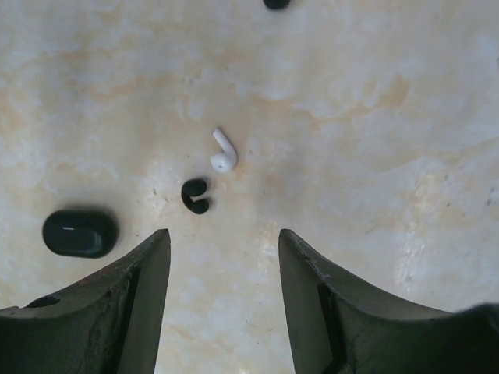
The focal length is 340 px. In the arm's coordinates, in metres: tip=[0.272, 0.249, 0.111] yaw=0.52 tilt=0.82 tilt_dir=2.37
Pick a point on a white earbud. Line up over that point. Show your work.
White earbud: at (223, 160)
Where the gripper would land: (267, 205)
Offset right in the picture ≈ -0.031 m
Offset up in the picture ≈ 0.033 m
Picture right, in the arm's axes = (cos(yaw), sin(yaw)) = (cos(0.52), sin(0.52)) = (0.868, 0.497)
Picture up, in the arm's axes = (-sin(yaw), cos(yaw)) = (-0.497, 0.868)
Move = offset right · picture right + offset up · picture up = -0.031 · (0.868, 0.497) + 0.033 · (-0.497, 0.868) = (-0.043, 0.013) m
New position = tip + move = (0.272, 0.249) + (-0.043, 0.013) = (0.229, 0.262) m
Length of the move = √((-0.043)² + 0.013²) = 0.045 m
Lined up before the move (within 0.02 m)? 0.045 ≥ 0.02, so no
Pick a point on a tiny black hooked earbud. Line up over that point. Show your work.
Tiny black hooked earbud: at (193, 188)
Where the gripper would land: (267, 205)
Offset right in the picture ≈ -0.052 m
Offset up in the picture ≈ 0.012 m
Picture right, in the arm's axes = (cos(yaw), sin(yaw)) = (cos(0.52), sin(0.52)) = (0.868, 0.497)
Picture up, in the arm's axes = (-sin(yaw), cos(yaw)) = (-0.497, 0.868)
Move = offset right · picture right + offset up · picture up = -0.052 · (0.868, 0.497) + 0.012 · (-0.497, 0.868) = (-0.051, -0.015) m
New position = tip + move = (0.272, 0.249) + (-0.051, -0.015) = (0.221, 0.234) m
Length of the move = √((-0.051)² + (-0.015)²) = 0.053 m
Lined up before the move (within 0.02 m)? 0.053 ≥ 0.02, so no
